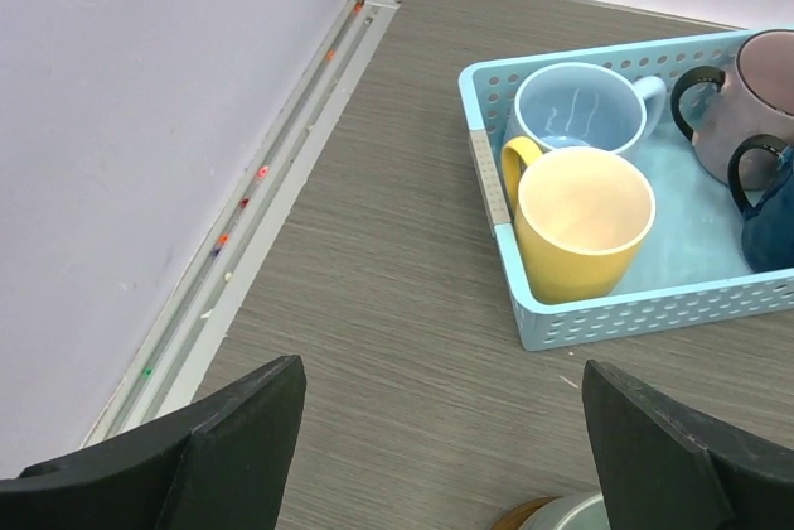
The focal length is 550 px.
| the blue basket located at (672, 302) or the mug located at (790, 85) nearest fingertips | the blue basket |
